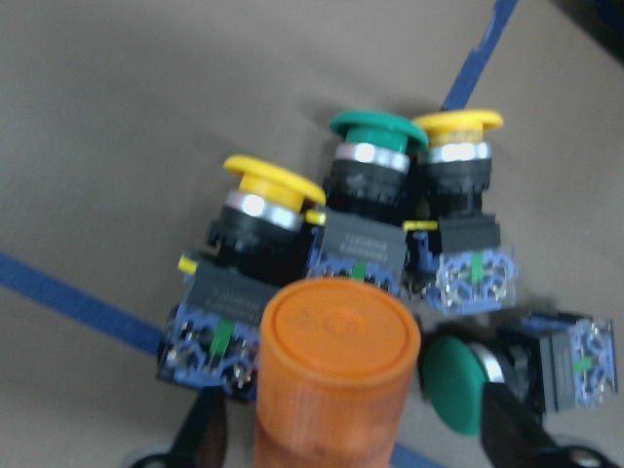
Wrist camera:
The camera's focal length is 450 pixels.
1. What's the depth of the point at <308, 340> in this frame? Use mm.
123 mm
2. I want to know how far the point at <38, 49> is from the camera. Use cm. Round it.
16 cm
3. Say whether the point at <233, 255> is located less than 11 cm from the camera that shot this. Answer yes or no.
no
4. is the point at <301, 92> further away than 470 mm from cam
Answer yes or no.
no
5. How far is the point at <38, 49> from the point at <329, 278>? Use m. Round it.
0.13 m
